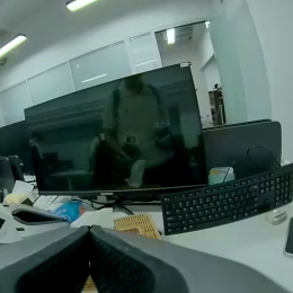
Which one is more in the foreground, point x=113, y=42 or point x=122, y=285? Point x=122, y=285 is nearer.
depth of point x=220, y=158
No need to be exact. I'd say 0.6 m.
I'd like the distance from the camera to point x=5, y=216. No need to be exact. I'd say 0.1 m.
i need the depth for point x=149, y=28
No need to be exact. Approximately 2.6 m.
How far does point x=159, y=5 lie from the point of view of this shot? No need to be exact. About 2.4 m from the camera.
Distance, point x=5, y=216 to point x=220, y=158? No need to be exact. Roughly 0.6 m in a straight line.
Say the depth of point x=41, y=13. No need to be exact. I'd say 2.4 m.
